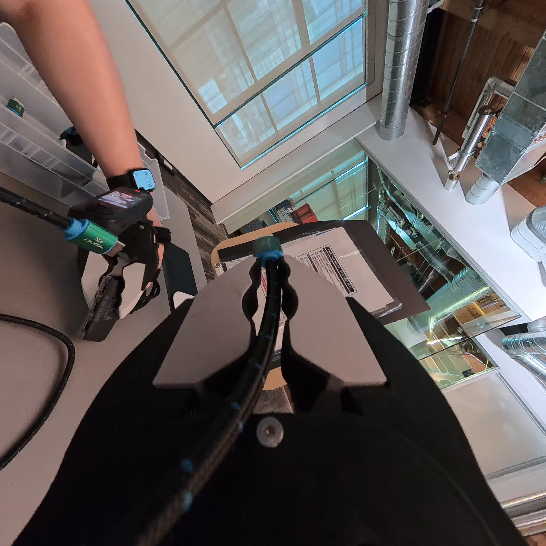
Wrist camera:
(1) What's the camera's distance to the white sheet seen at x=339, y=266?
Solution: Approx. 0.49 meters
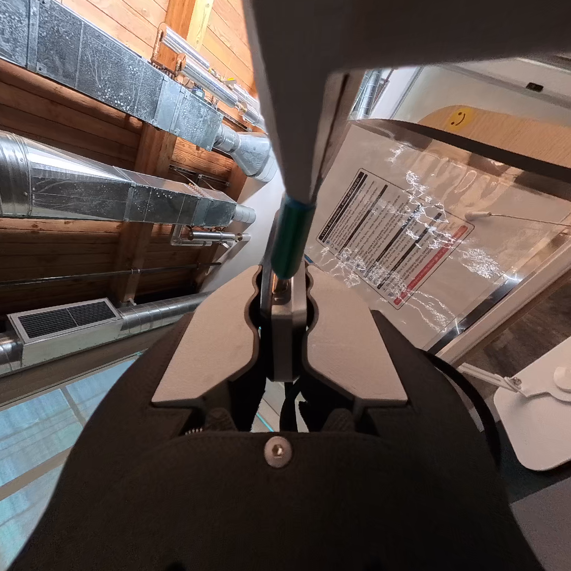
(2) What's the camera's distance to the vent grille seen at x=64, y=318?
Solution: Approx. 2.03 meters
